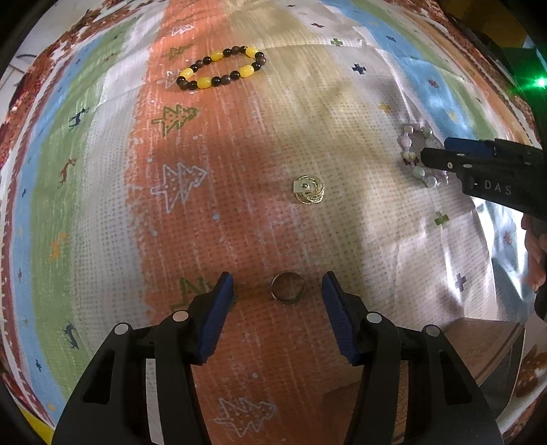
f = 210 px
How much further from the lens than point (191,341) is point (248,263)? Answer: 60 millimeters
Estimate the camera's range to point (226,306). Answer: 103 millimeters
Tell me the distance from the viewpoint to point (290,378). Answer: 108 millimeters
